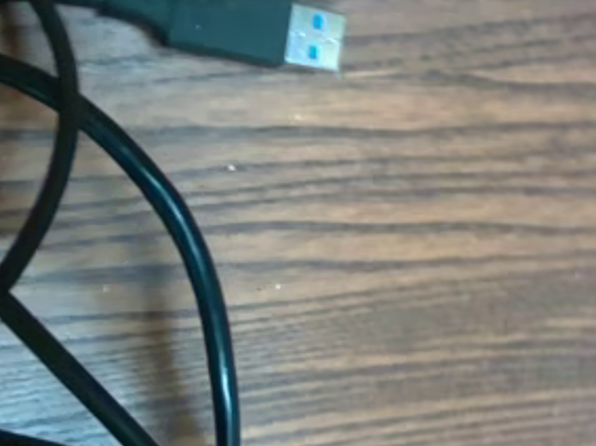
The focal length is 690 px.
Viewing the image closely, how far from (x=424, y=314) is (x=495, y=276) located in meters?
0.022

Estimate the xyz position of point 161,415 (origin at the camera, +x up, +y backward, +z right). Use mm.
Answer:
(-46, -160, -33)

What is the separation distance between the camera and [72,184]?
0.448 ft

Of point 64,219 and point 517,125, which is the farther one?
point 517,125

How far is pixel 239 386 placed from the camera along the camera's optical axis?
16.6 centimetres

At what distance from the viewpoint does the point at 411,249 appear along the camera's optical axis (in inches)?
6.91

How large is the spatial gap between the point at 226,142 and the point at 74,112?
0.035m

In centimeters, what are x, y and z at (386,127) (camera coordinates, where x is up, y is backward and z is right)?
(2.2, -16.3, 1.9)

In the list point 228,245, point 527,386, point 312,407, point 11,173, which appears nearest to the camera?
point 11,173

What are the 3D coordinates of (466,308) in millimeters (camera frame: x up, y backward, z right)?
(-23, -188, 43)

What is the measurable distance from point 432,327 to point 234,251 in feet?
0.199

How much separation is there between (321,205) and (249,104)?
3.0 cm

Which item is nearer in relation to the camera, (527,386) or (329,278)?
(329,278)

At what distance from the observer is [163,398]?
159mm

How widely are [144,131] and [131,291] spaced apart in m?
0.036

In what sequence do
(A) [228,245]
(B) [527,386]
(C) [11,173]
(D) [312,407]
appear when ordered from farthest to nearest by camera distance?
(B) [527,386], (D) [312,407], (A) [228,245], (C) [11,173]

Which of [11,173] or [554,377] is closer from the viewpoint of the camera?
[11,173]

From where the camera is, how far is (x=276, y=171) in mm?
155

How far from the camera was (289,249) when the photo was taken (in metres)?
0.162

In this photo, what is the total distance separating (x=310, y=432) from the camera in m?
0.179

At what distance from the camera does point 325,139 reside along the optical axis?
6.21 inches

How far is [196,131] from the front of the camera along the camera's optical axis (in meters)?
0.144

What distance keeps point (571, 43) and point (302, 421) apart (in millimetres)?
112
